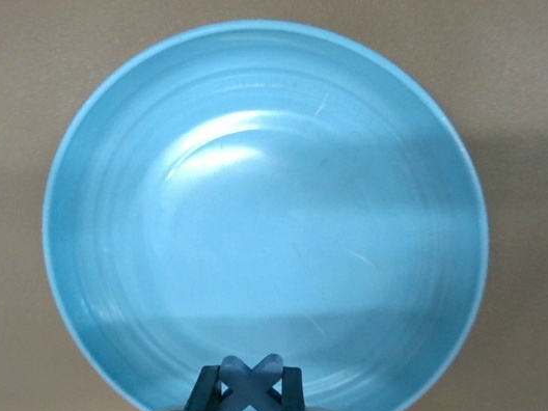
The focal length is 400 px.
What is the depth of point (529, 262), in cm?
19.4
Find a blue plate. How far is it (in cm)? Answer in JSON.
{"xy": [262, 192], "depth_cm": 19.1}
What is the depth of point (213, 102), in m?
0.18
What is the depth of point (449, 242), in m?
0.18
